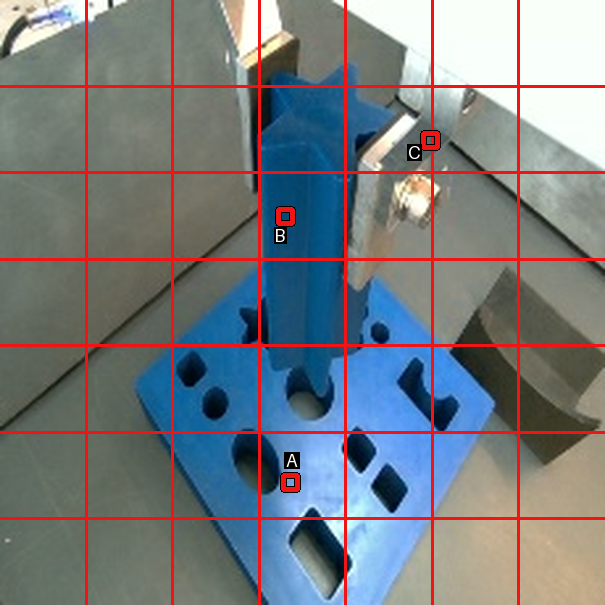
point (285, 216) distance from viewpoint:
13.0 centimeters
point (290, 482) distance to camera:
32.5 centimeters
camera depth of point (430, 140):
10.0 centimeters
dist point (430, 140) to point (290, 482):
26.6 centimeters
